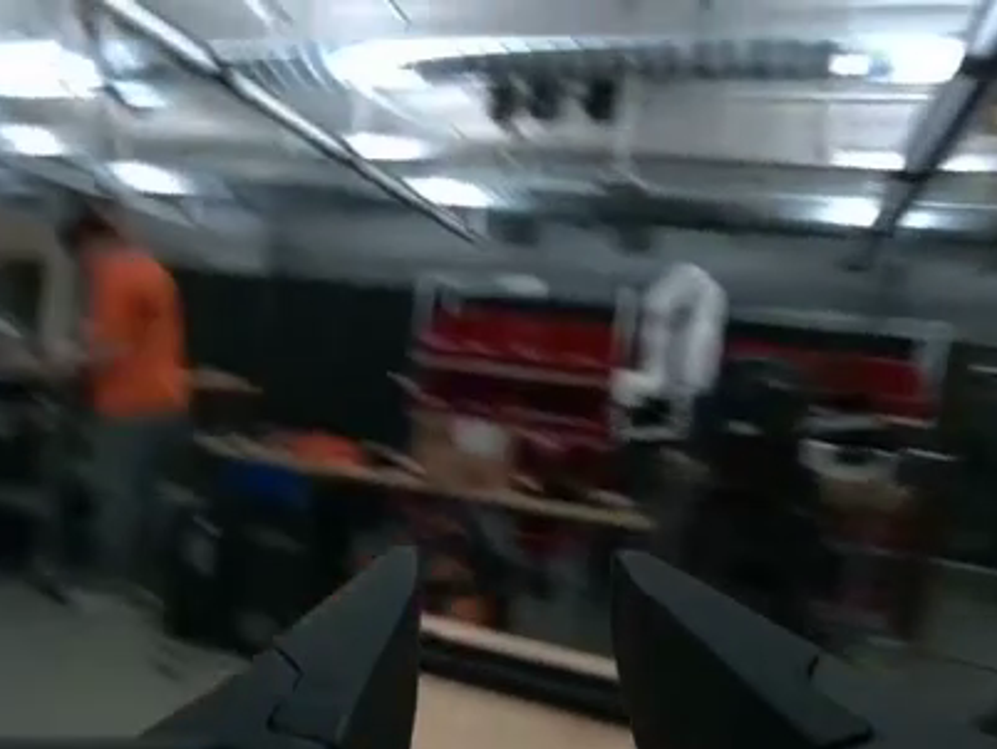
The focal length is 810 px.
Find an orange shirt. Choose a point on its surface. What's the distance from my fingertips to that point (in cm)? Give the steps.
Where the fingertips would meet: pixel (531, 594), depth ≈ 11.0 cm
Orange shirt: pixel (135, 311), depth ≈ 335.2 cm
Ahead = object depth - fingertip depth = 335.2 - 11.0 = 324.2 cm
Right of the fingertips ≈ -135.5 cm
Down from the fingertips ≈ -61.5 cm
Distance = sqrt(ahead^2 + right^2 + down^2) = sqrt(324.2^2 + (-135.5)^2 + (-61.5)^2) = 356.7 cm
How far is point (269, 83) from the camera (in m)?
4.045
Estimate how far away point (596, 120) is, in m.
4.087
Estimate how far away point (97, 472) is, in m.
3.423
